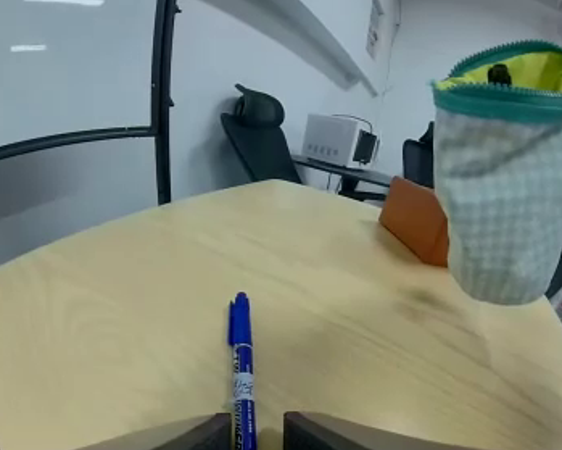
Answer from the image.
So which is further, the surface at (158, 128) or the slim blue pen at (242, 366)?
Answer: the surface at (158, 128)
So which is further, the surface at (419, 129) or the surface at (81, 334)?
Answer: the surface at (419, 129)
So which is further, the surface at (177, 300) or the surface at (124, 95)?
Answer: the surface at (124, 95)
So which is further, the surface at (205, 170) or the surface at (256, 239)?
Answer: the surface at (205, 170)
What distance separates the surface at (419, 129) from the slim blue pen at (242, 366)? A rough figure will do.
Answer: 312 centimetres
dist the surface at (81, 334) to the surface at (124, 95)? A rough figure will do.
Answer: 45 centimetres
